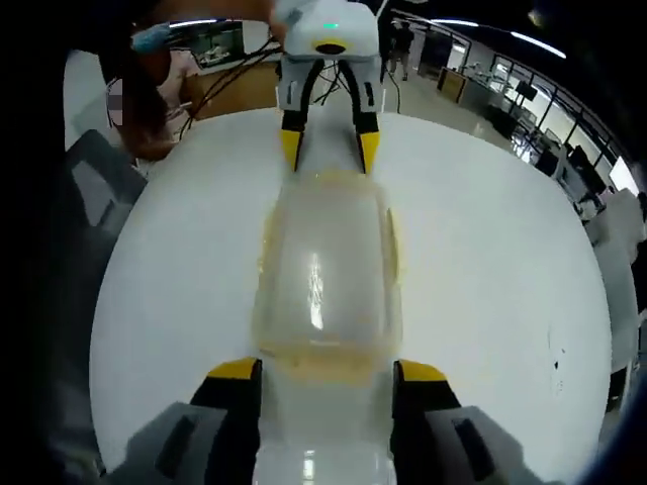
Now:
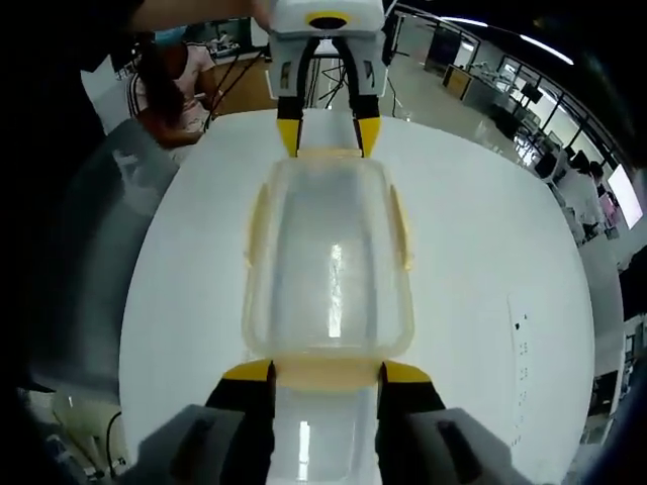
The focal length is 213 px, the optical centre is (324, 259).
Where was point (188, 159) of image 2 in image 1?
[156, 173]
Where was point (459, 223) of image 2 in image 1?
[497, 244]
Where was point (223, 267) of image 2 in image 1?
[185, 328]
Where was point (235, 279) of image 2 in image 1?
[200, 347]
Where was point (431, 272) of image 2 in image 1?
[474, 319]
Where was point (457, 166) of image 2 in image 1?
[481, 169]
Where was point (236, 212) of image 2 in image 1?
[200, 245]
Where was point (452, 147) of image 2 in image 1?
[471, 147]
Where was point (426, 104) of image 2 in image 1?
[422, 107]
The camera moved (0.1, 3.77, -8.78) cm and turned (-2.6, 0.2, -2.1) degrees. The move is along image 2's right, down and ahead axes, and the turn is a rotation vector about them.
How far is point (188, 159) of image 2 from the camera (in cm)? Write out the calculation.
Match in image 1: (156, 173)
Lens distortion: too large to triangulate
Depth by eye ≈ 32.2 cm
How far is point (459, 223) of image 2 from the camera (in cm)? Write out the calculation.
Match in image 1: (497, 244)
Lens distortion: too large to triangulate
Depth by eye ≈ 28.8 cm
